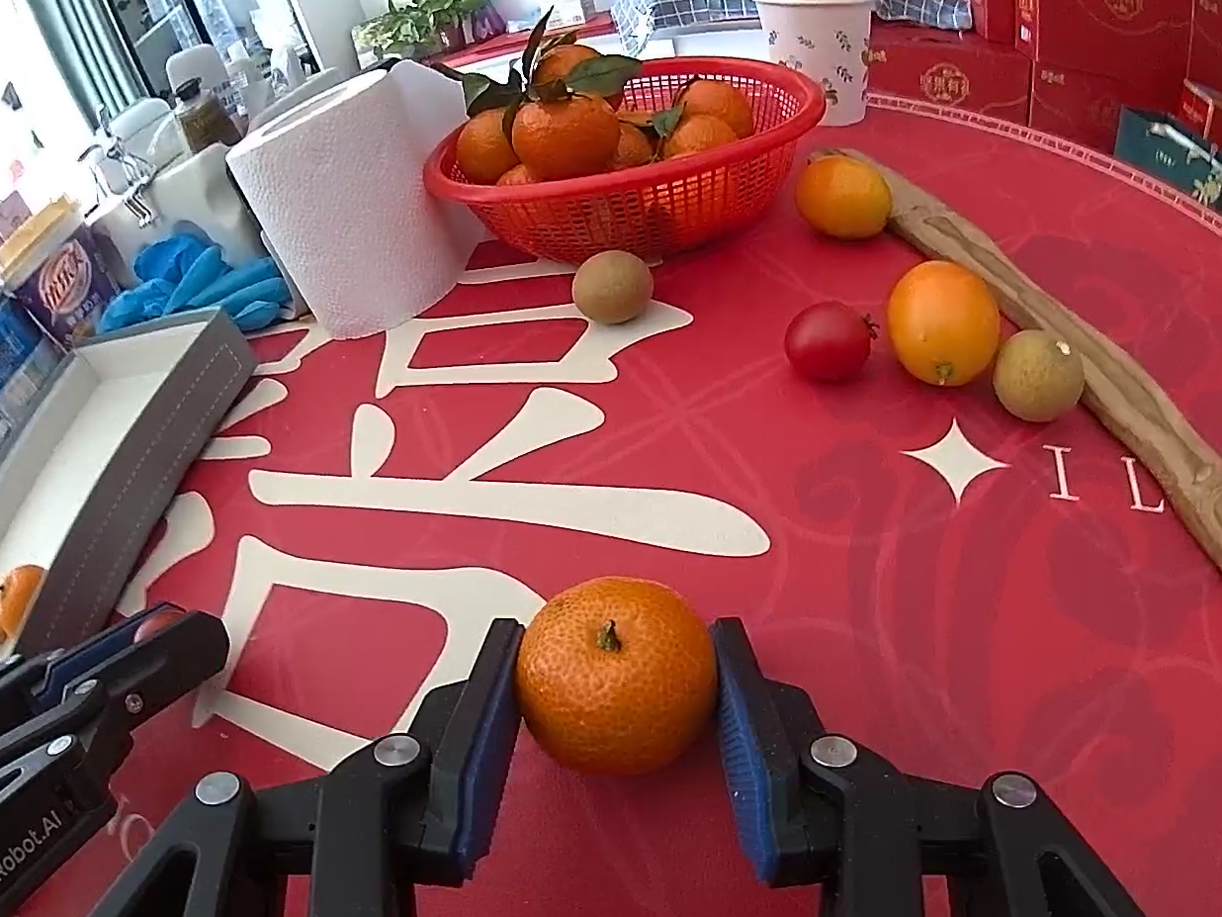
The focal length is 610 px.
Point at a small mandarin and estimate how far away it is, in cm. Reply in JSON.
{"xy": [615, 673], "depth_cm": 9.3}
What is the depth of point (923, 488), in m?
0.141
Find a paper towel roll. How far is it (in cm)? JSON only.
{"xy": [356, 196], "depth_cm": 19.8}
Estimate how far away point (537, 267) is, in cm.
24.3
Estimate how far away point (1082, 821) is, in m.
0.082
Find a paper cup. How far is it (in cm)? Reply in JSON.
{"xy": [813, 46], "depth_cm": 25.1}
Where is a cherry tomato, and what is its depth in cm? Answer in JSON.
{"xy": [829, 341], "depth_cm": 15.7}
